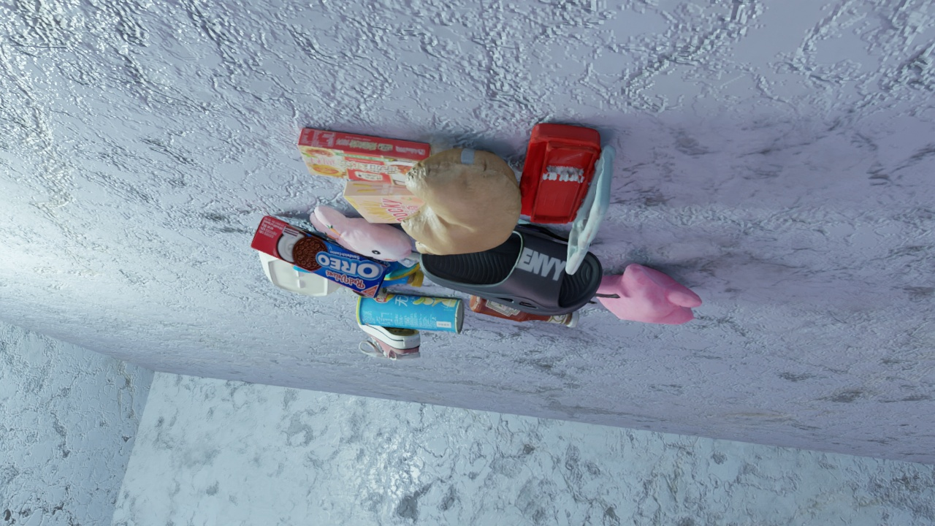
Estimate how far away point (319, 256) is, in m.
1.018
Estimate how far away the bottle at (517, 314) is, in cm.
123.7
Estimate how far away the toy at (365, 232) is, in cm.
101.0
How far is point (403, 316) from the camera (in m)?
1.327
